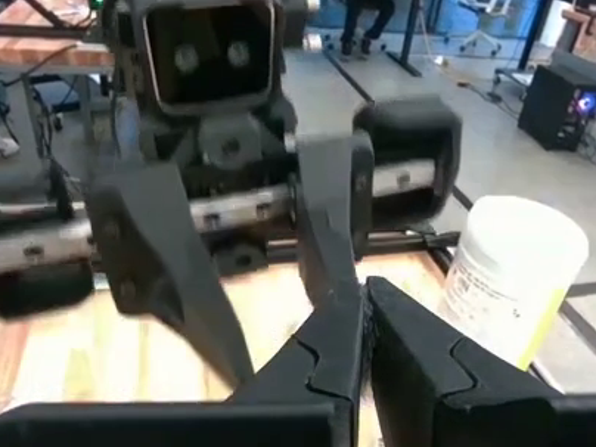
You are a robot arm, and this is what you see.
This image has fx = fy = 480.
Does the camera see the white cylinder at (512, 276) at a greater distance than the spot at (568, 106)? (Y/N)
N.
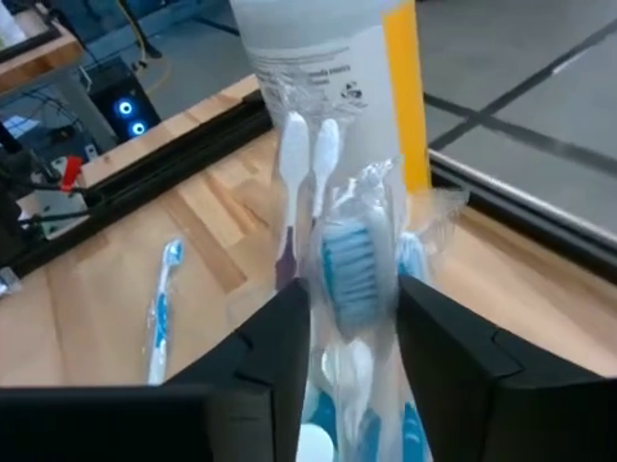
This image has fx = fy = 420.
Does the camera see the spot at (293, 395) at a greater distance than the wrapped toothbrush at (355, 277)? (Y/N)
N.
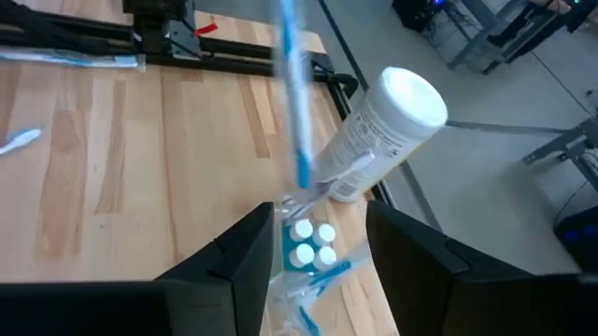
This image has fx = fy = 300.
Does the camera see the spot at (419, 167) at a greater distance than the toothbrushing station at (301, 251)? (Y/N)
Y.
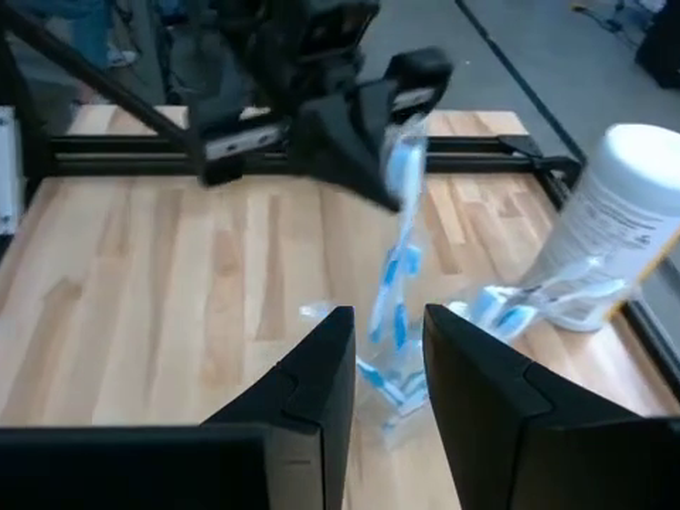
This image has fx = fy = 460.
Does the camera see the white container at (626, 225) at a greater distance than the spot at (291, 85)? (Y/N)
Y.
